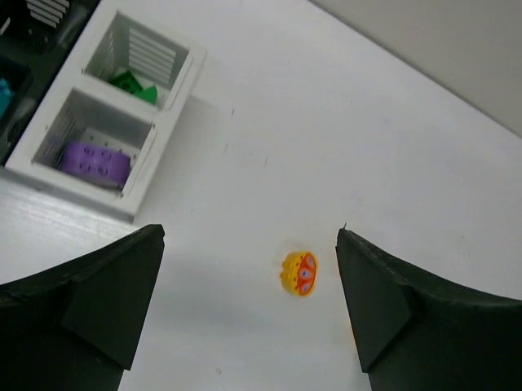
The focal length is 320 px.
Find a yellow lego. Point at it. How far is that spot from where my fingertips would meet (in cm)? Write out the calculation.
Where the fingertips would meet: at (247, 234), depth ≈ 14.9 cm
Yellow lego: at (299, 265), depth ≈ 44.8 cm
Forward = object depth − fingertip depth = 44.8 − 14.9 = 29.9 cm
Right of the fingertips ≈ 6.0 cm
Down from the fingertips ≈ 7.7 cm
Total distance = √(forward² + right² + down²) = √(29.9² + 6.0² + 7.7²) = 31.5 cm
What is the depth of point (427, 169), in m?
0.615
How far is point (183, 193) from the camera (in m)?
0.431
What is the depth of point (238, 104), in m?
0.481
